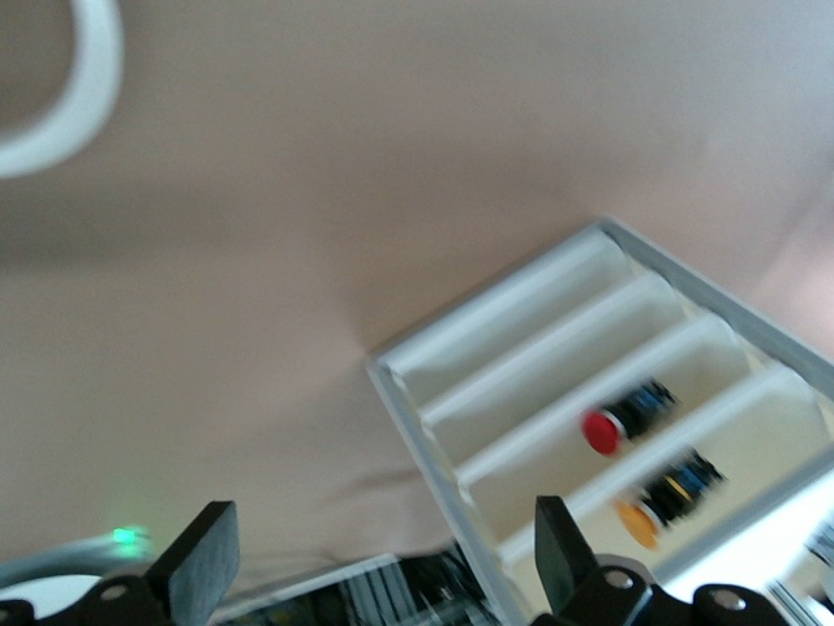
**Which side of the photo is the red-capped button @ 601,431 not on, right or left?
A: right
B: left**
B: left

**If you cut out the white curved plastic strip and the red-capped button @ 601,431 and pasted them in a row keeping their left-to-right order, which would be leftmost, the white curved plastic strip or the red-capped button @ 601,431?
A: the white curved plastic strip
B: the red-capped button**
A: the white curved plastic strip

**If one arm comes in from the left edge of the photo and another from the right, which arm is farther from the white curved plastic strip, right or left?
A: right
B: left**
A: right

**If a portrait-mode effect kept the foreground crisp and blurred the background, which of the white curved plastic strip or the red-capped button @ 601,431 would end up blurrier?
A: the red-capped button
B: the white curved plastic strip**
A: the red-capped button

